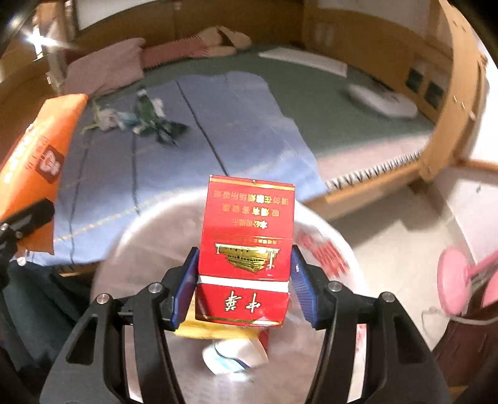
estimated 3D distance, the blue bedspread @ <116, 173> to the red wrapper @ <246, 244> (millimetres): 355
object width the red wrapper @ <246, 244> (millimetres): 51
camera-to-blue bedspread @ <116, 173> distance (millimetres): 326
